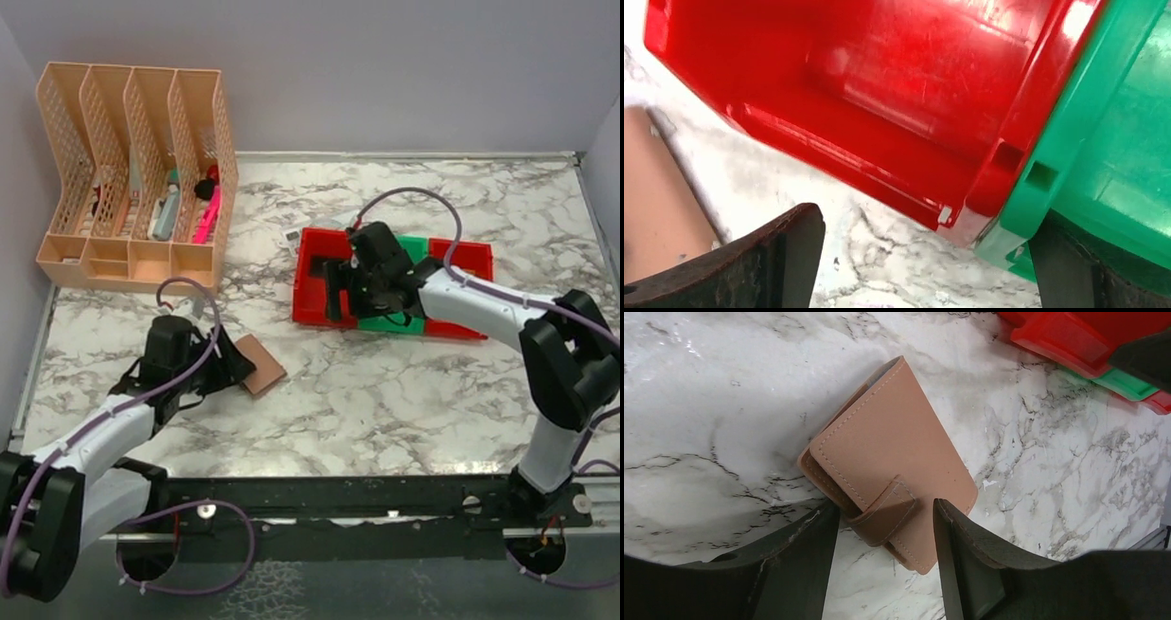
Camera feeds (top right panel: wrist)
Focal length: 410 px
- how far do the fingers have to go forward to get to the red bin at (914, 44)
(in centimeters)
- about 7.0 cm
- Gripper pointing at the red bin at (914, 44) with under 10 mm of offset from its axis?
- no
